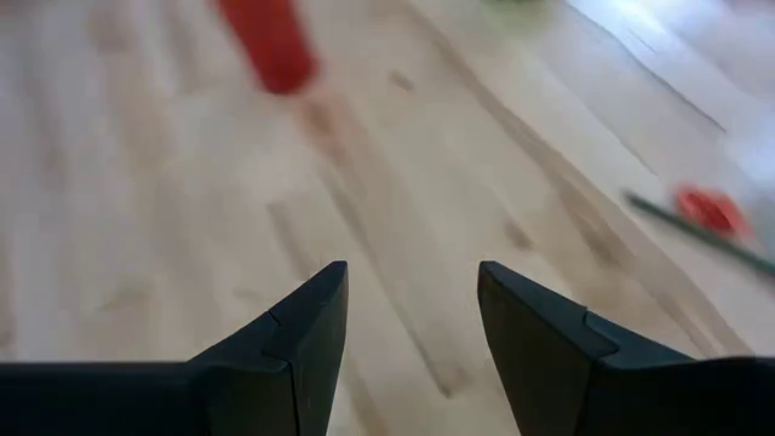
What's the distance from the claw tips to the red vase, in cm?

Right now, the red vase is 21 centimeters from the gripper tips.

